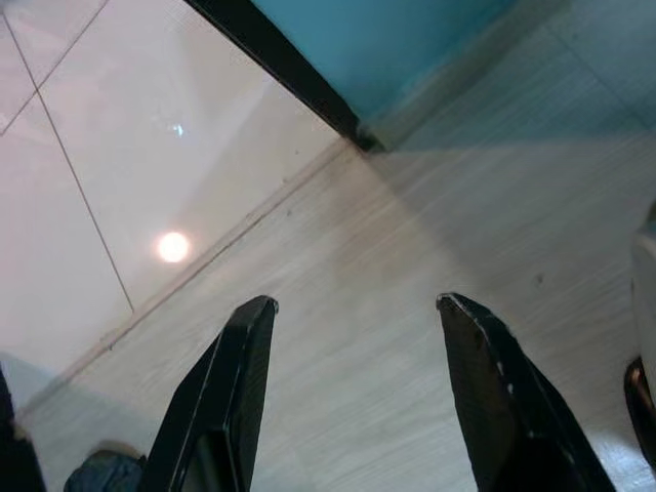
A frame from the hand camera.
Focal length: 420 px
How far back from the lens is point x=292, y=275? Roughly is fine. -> I'd estimate 558 mm.
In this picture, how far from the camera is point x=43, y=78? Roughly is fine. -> I'd say 807 mm.
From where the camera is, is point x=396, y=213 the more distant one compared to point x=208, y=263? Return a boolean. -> false
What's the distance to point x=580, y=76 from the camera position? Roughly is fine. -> It's roughly 461 mm from the lens.
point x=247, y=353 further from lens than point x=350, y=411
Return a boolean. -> false
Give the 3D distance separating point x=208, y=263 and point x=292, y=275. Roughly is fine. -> Somewhere around 148 mm.
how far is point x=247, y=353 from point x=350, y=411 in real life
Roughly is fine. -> Roughly 455 mm.
